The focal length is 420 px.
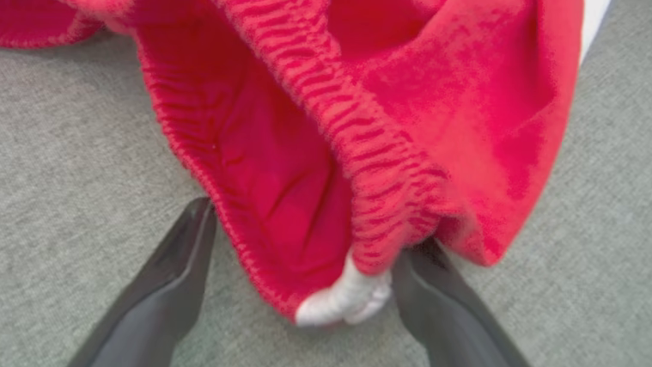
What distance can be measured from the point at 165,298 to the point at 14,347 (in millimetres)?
47

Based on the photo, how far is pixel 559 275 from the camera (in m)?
0.12

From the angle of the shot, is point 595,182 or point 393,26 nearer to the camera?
point 393,26

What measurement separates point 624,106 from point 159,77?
0.17 m

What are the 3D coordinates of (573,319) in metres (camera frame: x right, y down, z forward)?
(0.068, 0.038, 0.120)

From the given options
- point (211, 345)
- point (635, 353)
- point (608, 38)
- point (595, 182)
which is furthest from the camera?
point (608, 38)

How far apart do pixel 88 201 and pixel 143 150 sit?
21mm

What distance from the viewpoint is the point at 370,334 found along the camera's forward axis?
105 millimetres

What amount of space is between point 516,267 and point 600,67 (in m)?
0.10

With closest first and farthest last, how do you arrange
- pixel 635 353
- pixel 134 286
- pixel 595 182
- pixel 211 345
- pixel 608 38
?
1. pixel 134 286
2. pixel 211 345
3. pixel 635 353
4. pixel 595 182
5. pixel 608 38

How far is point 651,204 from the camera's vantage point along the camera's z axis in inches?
5.73

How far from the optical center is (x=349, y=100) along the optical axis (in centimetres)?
7.5

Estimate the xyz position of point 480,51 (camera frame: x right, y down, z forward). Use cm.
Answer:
(4.6, -3.9, 13.0)

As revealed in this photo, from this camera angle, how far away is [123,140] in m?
0.12

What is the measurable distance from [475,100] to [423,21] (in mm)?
28

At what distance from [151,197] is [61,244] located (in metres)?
0.03

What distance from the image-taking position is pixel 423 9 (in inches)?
4.80

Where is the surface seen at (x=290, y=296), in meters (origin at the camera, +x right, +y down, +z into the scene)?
(-0.008, 0.026, 0.094)

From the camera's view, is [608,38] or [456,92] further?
[608,38]

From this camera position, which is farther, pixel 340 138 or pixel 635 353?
pixel 635 353

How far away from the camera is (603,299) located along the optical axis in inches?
4.93

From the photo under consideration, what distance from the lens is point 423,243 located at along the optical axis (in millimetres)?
91

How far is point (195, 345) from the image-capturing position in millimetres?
95
